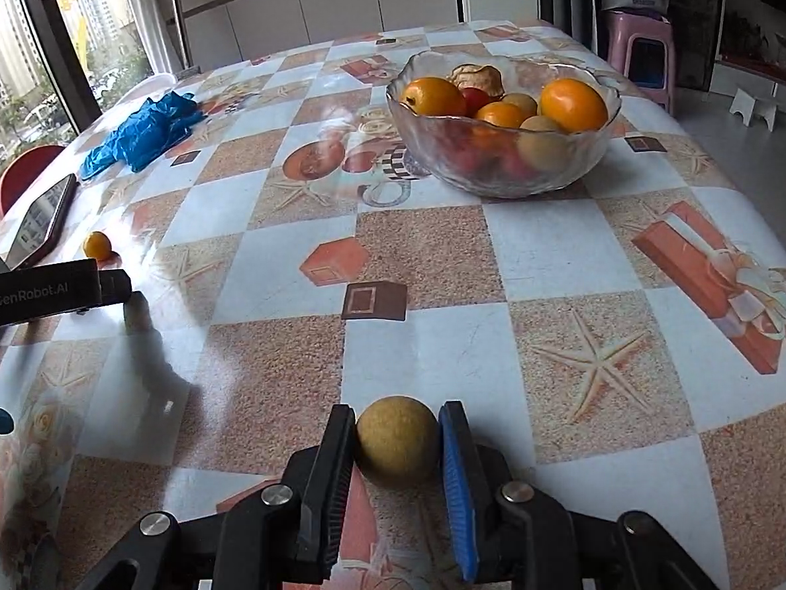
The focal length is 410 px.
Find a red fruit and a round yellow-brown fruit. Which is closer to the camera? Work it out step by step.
Red fruit: pixel (475, 97), depth ≈ 20.3 cm
Round yellow-brown fruit: pixel (398, 453), depth ≈ 10.5 cm
Depths: 10.5 < 20.3
Closer: round yellow-brown fruit
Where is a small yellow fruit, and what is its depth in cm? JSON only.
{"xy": [97, 243], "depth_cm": 21.3}
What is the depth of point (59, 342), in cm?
18.1
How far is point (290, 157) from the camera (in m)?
0.258
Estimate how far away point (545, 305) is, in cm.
15.3
